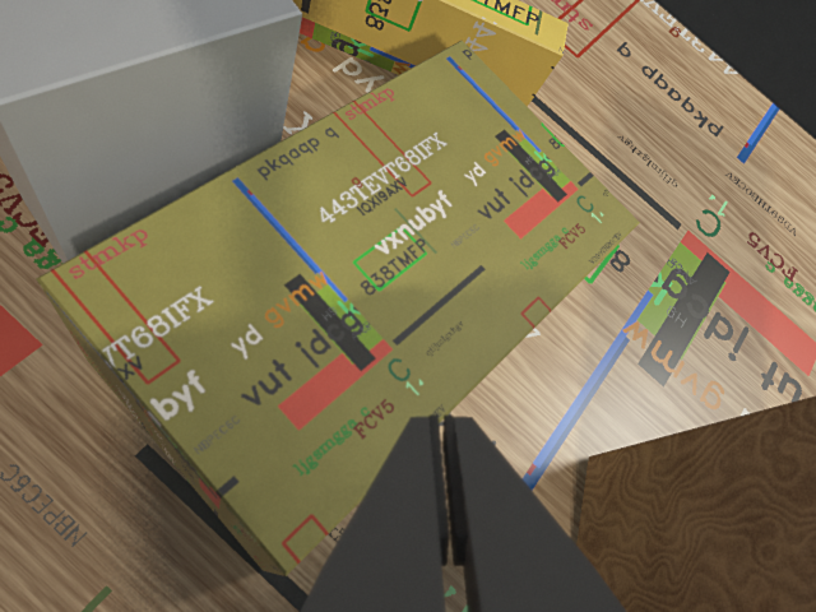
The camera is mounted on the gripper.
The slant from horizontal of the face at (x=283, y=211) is 0 deg.
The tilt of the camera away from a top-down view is 28 deg.
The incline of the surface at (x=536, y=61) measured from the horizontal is 90 deg.
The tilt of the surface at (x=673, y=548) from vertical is 0 deg.
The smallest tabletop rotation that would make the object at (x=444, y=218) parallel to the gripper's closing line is 44 deg.
